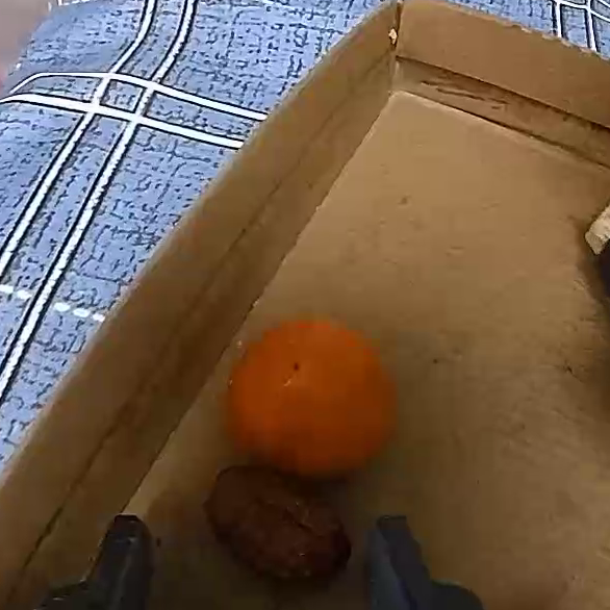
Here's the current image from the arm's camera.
Going by the picture, should the shallow brown cardboard tray at pixel [416, 197] be shifted right or left to make it more off-centre?

right

If you guide a person facing the camera toward the shallow brown cardboard tray at pixel [416, 197] by clock directions, with 12 straight ahead, is it closer to 3 o'clock or 9 o'clock?

9 o'clock

